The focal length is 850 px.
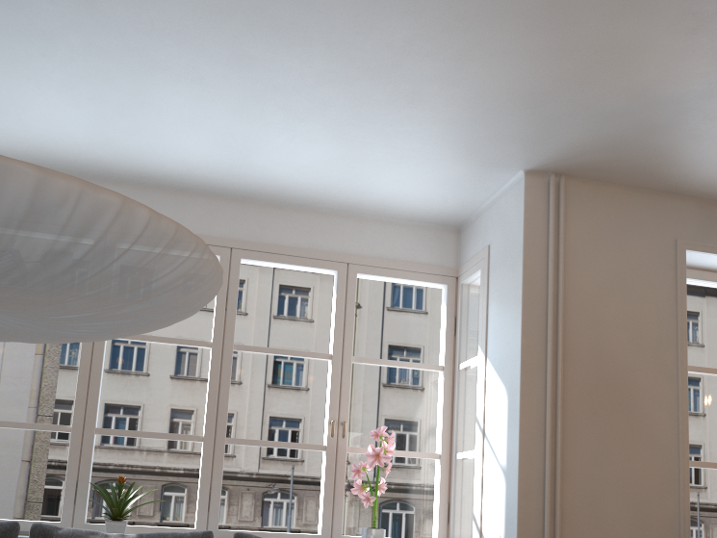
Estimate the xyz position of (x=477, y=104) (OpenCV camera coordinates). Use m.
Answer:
(0.53, -0.72, 3.83)

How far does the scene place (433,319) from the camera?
56245 mm

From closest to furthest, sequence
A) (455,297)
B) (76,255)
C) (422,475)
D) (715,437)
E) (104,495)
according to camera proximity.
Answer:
1. (76,255)
2. (104,495)
3. (455,297)
4. (715,437)
5. (422,475)

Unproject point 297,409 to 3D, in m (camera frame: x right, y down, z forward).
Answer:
(-4.15, 9.60, 57.68)

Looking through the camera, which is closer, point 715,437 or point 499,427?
point 499,427

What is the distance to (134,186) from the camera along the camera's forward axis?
16.2 feet

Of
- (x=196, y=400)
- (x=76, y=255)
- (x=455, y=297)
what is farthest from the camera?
(x=196, y=400)

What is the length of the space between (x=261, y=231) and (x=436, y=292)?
5205cm

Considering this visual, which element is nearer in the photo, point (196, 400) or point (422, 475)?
point (422, 475)

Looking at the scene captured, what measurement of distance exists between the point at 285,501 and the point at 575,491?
54.0 m

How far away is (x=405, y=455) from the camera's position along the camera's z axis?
488cm

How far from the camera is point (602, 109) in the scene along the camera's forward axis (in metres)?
3.80

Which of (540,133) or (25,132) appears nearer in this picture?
(540,133)

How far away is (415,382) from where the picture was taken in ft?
181

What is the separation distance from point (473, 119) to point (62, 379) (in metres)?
58.9

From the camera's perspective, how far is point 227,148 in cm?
443

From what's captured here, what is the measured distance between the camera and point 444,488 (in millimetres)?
4868

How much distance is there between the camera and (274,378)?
192ft

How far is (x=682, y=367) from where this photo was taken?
4.37 metres

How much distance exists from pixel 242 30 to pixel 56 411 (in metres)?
59.0

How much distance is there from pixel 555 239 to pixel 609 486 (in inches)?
50.6

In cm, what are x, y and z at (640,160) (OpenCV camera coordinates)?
(139, -53, 426)

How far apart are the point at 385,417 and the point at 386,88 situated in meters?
52.0
